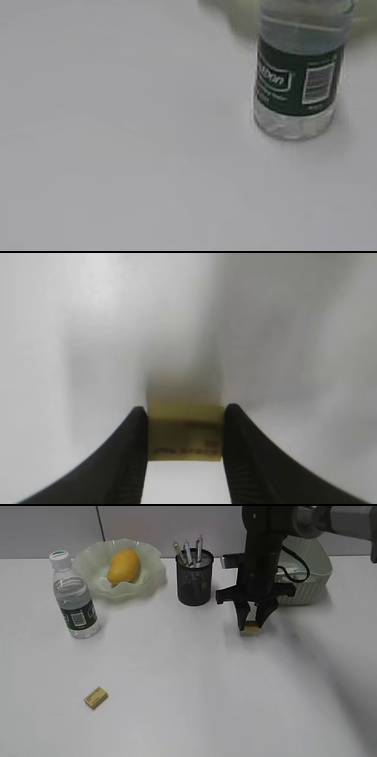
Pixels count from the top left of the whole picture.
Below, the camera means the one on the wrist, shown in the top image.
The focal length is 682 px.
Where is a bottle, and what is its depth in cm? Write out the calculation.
Pixel: (299, 48)
Endpoints: (261, 10), (351, 17)
Size in the image = √((351 - 261)² + (17 - 10)²) = 90 px
Physical size ≈ 5.6 cm
Depth = focal length · physical size / size in the image = 682 · 5.6 / 90 = 42.4 cm
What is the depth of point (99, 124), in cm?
50.9
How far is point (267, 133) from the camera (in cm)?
49.6
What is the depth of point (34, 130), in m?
0.51
